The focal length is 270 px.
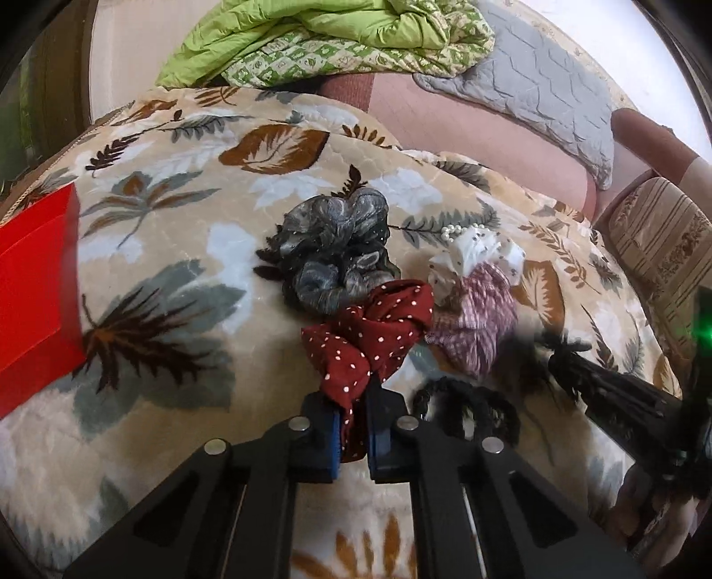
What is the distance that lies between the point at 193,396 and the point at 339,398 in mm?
94

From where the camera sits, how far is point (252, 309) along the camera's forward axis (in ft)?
0.578

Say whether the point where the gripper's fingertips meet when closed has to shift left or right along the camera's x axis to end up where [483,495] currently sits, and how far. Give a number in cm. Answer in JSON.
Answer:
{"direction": "right", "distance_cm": 3.4}

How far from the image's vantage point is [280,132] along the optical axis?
31.1 cm

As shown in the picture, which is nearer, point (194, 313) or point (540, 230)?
point (194, 313)

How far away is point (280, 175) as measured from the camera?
0.976ft

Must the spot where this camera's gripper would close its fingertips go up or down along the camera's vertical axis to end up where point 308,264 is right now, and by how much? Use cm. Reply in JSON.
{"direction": "up", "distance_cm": 5.5}

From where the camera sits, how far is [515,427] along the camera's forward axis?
0.474 feet

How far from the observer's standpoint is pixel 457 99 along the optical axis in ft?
1.368

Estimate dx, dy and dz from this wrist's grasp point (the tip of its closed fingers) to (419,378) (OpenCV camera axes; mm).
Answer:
(44, 19, 44)

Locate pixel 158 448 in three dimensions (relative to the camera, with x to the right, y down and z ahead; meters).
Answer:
(-0.101, 0.077, 0.099)

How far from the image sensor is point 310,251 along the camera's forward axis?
166 millimetres

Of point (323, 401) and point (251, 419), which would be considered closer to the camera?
point (323, 401)

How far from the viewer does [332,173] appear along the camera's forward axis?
1.066ft

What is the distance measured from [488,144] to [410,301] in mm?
535

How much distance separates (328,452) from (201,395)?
9.7 centimetres

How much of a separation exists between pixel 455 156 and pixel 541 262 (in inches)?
10.71

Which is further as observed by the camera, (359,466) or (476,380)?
(476,380)

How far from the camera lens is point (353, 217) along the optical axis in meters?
0.188

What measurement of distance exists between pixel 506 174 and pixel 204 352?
62.9cm

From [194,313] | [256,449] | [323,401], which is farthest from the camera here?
[194,313]

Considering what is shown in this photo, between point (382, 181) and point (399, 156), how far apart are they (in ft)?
0.198

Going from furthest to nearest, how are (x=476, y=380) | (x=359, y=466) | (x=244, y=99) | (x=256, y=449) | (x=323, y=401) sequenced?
(x=244, y=99), (x=476, y=380), (x=359, y=466), (x=323, y=401), (x=256, y=449)

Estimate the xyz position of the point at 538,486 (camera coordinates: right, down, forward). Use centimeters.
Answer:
(4.6, 4.6, 4.4)

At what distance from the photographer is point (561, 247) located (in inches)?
15.60

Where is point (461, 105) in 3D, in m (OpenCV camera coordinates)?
(0.218, -0.393, 0.422)

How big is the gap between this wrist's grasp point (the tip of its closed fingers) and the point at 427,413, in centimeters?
6.2
